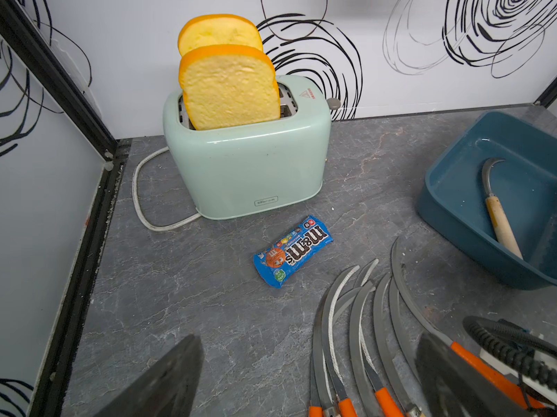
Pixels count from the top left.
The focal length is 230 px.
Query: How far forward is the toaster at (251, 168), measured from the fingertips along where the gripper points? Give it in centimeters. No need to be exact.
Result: 24 centimeters.
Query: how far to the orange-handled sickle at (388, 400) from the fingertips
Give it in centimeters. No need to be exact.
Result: 26 centimeters, roughly.
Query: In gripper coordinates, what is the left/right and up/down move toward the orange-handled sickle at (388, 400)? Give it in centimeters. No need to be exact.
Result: Shift 10 centimeters right and 23 centimeters down.
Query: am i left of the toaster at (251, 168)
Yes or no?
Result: No
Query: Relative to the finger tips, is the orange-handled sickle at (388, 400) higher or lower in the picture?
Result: The orange-handled sickle at (388, 400) is lower in the picture.
